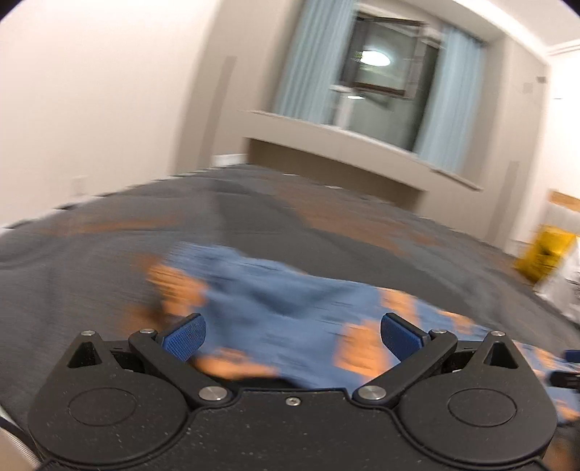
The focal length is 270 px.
> Straight-line distance, the bed cover at (108, 253) to the spot at (226, 27)?
A. 4.25 meters
B. 2.11 meters
C. 8.53 meters
D. 17.15 meters
B.
> In this picture, how far from the camera is the spot at (179, 184)?
A. 0.37 meters
B. 0.62 meters
B.
> If I'm looking through this camera, how far away is the spot at (163, 190)?
A. 0.25 meters
B. 0.80 meters
C. 0.36 meters
D. 0.54 meters
D.
> What is the distance between the camera and the bed cover at (108, 253)?
A. 0.25 meters
B. 0.48 meters
A.
